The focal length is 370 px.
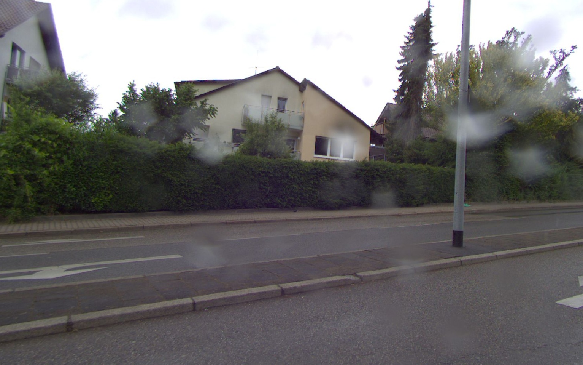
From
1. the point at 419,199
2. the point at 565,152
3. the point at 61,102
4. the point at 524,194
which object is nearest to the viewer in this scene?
the point at 61,102

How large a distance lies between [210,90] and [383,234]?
809 inches

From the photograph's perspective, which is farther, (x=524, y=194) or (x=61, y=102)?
(x=524, y=194)

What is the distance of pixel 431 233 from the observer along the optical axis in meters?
10.4

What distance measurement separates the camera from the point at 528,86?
80.4ft

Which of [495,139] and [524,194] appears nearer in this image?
[495,139]

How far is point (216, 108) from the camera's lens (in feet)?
90.1

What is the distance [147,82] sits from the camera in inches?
911

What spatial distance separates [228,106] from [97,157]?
16130 mm

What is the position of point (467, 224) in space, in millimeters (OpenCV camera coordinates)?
(5670, 1308, 12189)

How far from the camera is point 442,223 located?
12940 mm

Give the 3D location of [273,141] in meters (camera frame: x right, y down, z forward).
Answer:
(-0.86, -1.89, 17.89)

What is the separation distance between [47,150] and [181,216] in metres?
4.65

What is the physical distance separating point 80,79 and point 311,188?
11.1 m

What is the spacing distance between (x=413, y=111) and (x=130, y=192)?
23.4 metres

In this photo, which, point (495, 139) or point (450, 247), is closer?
point (450, 247)

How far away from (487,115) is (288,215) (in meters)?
20.2

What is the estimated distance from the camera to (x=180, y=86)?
898 inches

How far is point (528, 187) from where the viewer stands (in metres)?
27.6

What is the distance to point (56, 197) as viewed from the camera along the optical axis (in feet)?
38.3

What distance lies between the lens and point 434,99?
27997mm

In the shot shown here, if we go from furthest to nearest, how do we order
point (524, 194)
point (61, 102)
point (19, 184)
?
point (524, 194) > point (61, 102) > point (19, 184)

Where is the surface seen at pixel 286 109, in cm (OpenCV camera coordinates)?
(-37, -543, 2877)
